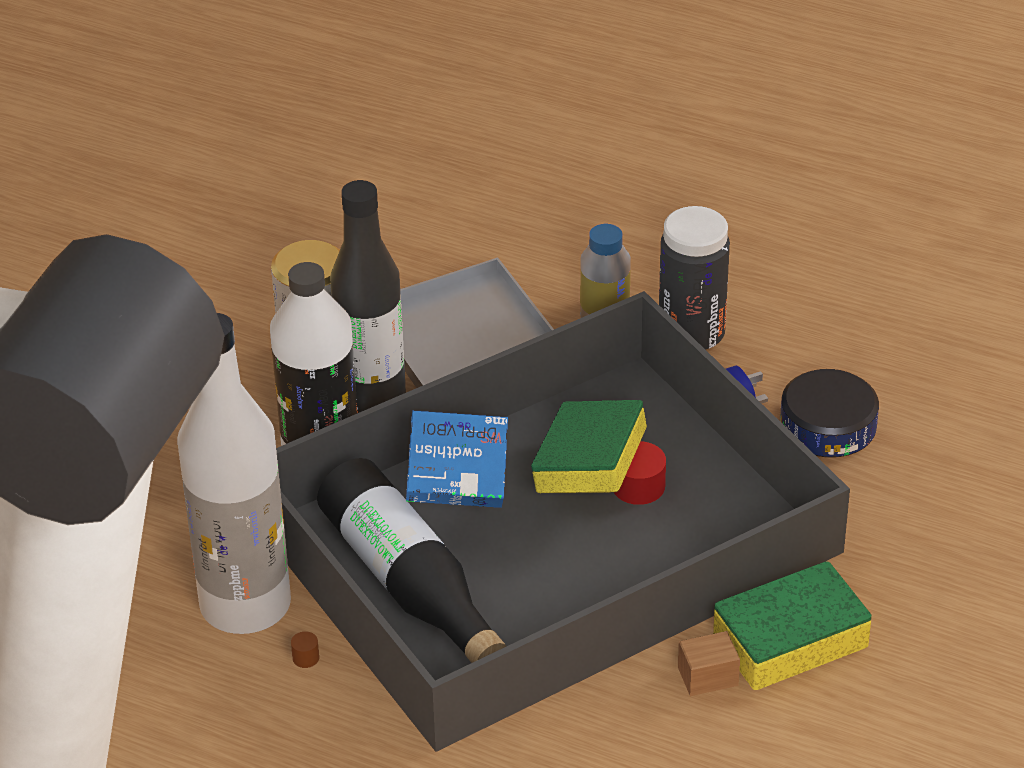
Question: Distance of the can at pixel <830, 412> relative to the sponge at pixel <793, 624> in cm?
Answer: 26 cm.

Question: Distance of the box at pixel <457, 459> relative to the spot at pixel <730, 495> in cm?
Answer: 25 cm.

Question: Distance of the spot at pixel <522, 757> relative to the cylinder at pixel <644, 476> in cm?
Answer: 30 cm.

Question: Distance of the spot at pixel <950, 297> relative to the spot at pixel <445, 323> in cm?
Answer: 47 cm.

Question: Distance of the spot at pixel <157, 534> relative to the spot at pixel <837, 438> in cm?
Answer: 59 cm.

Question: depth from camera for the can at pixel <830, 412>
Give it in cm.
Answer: 235 cm.

